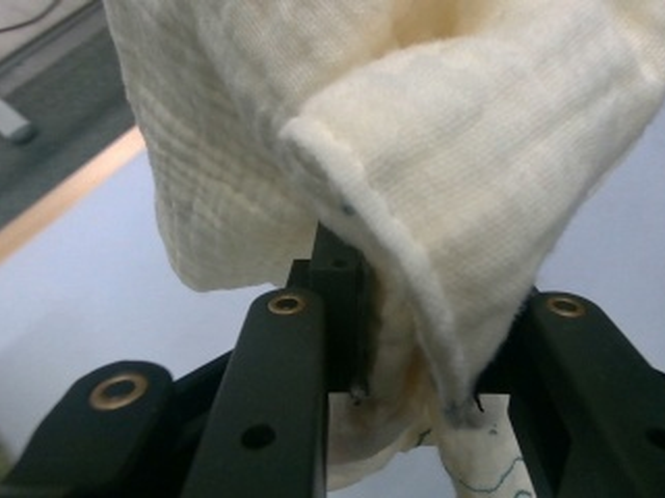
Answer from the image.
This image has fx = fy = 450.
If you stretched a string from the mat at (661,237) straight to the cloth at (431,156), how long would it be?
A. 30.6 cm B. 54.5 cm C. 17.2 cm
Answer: A. 30.6 cm
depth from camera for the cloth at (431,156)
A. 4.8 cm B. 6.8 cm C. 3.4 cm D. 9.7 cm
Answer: B. 6.8 cm
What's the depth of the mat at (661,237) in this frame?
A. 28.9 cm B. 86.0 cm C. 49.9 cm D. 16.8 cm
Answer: A. 28.9 cm
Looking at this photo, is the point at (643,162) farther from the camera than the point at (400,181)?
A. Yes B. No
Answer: A. Yes
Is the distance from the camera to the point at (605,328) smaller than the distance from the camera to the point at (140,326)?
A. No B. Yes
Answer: B. Yes
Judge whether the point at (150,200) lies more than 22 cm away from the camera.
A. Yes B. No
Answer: A. Yes
